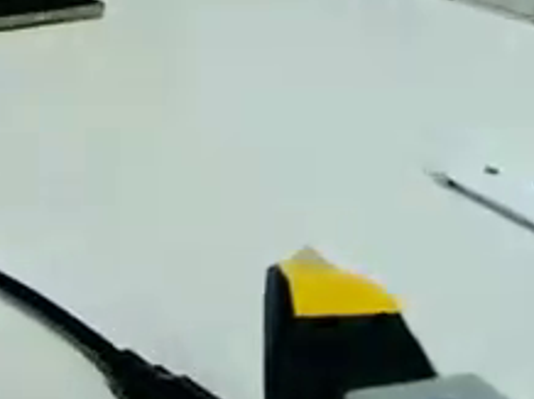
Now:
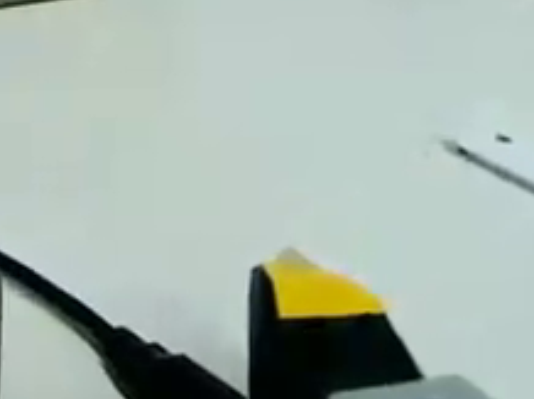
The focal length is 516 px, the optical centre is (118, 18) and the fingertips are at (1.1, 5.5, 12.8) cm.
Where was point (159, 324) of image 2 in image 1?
[162, 349]
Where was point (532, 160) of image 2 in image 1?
[519, 191]
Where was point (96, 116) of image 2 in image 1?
[97, 142]
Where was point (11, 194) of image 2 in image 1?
[13, 217]
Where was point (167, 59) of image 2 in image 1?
[165, 86]
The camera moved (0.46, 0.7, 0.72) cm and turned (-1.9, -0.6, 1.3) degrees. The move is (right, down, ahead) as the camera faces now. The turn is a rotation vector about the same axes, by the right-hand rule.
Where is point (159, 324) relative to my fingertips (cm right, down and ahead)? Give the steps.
In image 1: (162, 349)
Lens distortion: too large to triangulate
Estimated depth: about 13.4 cm
Right of the camera: about 1.2 cm
Down from the camera: about 9.1 cm
Offset = (right, down, depth) - fingertips = (1.2, 9.1, 13.4) - (1.1, 5.5, 12.8) = (0.1, 3.6, 0.6) cm
Would the fingertips close on that exact spot? no
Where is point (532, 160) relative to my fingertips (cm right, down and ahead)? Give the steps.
In image 1: (519, 191)
Lens distortion: too large to triangulate
Estimated depth: about 19.5 cm
Right of the camera: about 21.4 cm
Down from the camera: about 7.4 cm
Offset = (right, down, depth) - fingertips = (21.4, 7.4, 19.5) - (1.1, 5.5, 12.8) = (20.3, 1.9, 6.7) cm
Would the fingertips close on that exact spot? no
